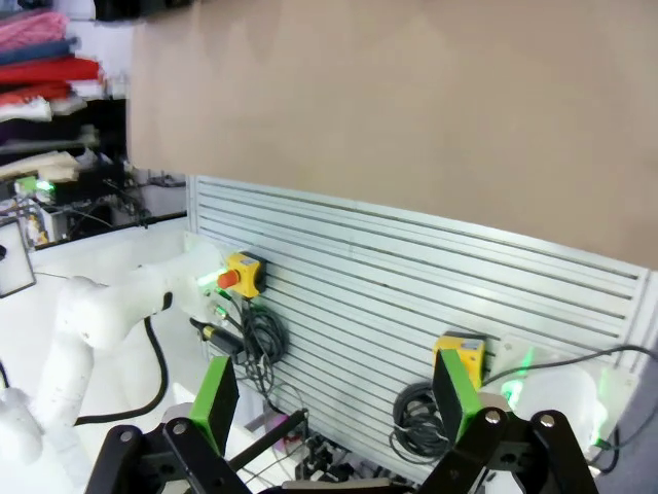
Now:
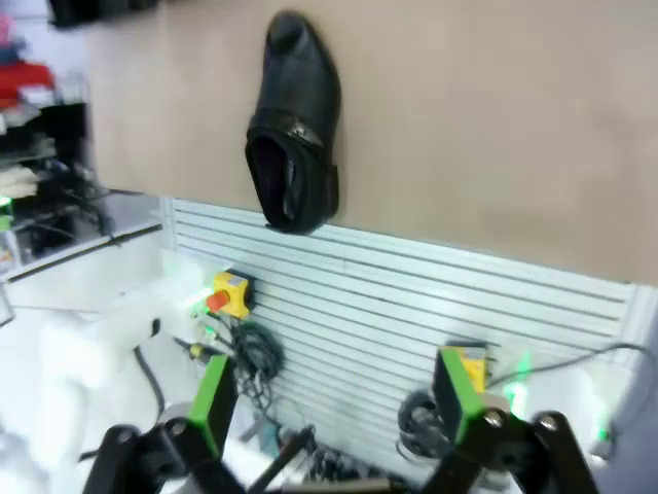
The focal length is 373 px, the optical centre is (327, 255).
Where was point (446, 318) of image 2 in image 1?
[447, 307]
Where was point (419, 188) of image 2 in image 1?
[412, 161]
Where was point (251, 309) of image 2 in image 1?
[261, 291]
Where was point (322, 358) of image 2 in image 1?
[325, 345]
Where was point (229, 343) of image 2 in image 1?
[239, 324]
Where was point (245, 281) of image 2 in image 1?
[257, 262]
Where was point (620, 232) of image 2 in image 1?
[615, 206]
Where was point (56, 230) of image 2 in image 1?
[93, 217]
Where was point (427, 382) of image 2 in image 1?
[424, 374]
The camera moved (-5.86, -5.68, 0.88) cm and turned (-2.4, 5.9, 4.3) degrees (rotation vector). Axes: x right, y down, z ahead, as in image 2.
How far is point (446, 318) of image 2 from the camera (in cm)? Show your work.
Same point in image 1: (447, 307)
Lens distortion: small
Without the rotation = (447, 307) rotated by (2.4, -5.9, -4.3) degrees = (408, 283)
Disparity in x = 408 - 446 = -38 px
Pixels from centre = 408 - 327 = 81 px
Depth = (focal length * move right - pixels from centre * move ahead) / disparity = (373 * (-5.86) - 81 * 0.88) / (-38) = (-2185.78 - 71.28) / (-38) = -2257.06 / (-38) = 59.4 cm
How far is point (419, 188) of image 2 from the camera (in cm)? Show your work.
Same point in image 1: (412, 161)
Lens distortion: small
Without the rotation = (412, 161) rotated by (2.4, -5.9, -4.3) degrees = (365, 141)
Disparity in x = 365 - 419 = -54 px
Pixels from centre = 365 - 327 = 38 px
Depth = (focal length * move right - pixels from centre * move ahead) / disparity = (373 * (-5.86) - 38 * 0.88) / (-54) = (-2185.78 - 33.44) / (-54) = -2219.22 / (-54) = 41.1 cm
